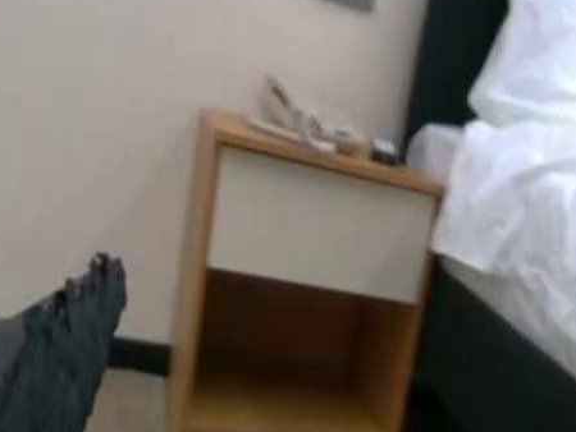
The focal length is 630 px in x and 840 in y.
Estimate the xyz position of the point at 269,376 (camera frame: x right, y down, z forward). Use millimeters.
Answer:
(-37, 252, 1290)

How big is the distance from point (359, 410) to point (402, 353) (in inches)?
6.32

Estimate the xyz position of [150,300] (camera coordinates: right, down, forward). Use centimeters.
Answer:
(-28.5, 13.6, 132.0)

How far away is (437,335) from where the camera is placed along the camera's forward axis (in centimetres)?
111.1

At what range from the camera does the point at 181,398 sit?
3.450 feet

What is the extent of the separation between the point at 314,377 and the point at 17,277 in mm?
614

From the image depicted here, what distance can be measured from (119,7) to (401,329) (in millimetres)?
695

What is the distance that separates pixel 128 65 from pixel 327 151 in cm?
44.8

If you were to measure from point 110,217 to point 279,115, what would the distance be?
390mm

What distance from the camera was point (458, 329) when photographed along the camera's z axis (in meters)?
1.039

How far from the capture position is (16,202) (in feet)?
4.040

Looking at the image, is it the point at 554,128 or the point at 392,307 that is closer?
the point at 554,128

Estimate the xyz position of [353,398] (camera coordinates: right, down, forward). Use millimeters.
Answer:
(140, 288, 1285)

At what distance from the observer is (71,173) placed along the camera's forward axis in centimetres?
124.4

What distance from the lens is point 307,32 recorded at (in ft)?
4.291

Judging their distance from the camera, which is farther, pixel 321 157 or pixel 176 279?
pixel 176 279

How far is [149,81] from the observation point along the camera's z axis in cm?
124.9

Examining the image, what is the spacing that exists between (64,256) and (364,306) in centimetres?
61.7

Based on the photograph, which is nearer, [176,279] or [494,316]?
[494,316]

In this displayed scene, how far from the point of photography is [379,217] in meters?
1.051

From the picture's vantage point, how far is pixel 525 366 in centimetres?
86.6
